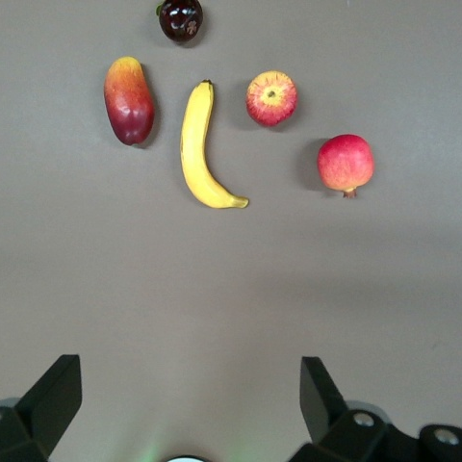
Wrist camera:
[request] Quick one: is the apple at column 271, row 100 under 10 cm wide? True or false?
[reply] True.
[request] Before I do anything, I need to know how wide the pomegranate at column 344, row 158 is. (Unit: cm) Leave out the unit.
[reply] 7.7
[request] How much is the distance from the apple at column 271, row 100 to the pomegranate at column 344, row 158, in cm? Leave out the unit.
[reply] 12.3
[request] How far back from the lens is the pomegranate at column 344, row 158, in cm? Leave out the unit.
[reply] 49.5
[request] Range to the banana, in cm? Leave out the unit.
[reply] 55.1
